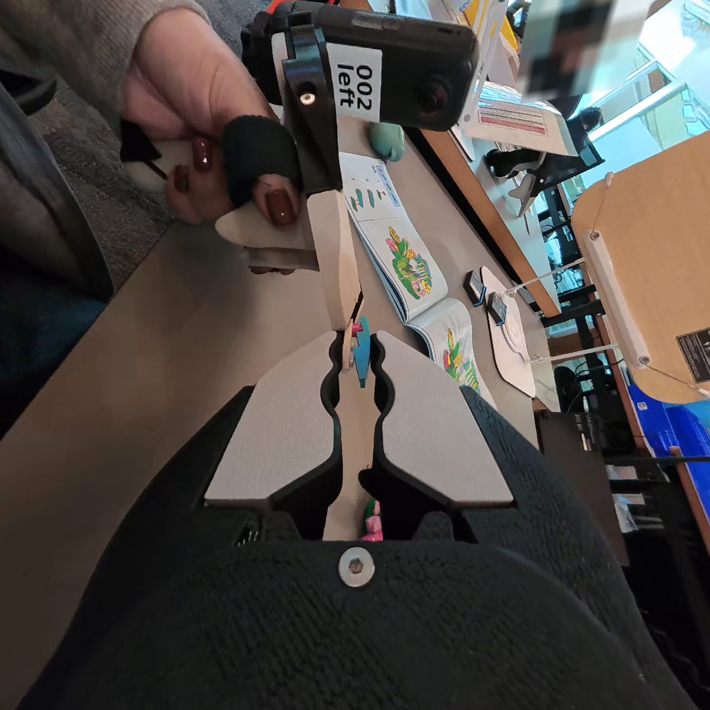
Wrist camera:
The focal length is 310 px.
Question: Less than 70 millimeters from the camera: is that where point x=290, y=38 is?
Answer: No.

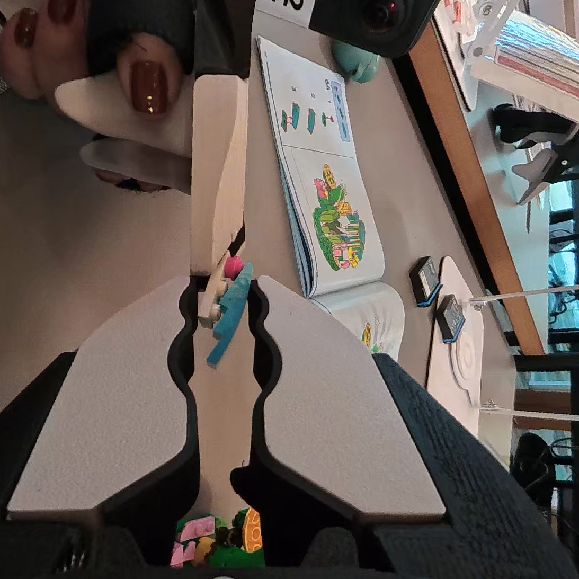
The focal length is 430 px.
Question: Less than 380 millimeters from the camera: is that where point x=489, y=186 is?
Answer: No.

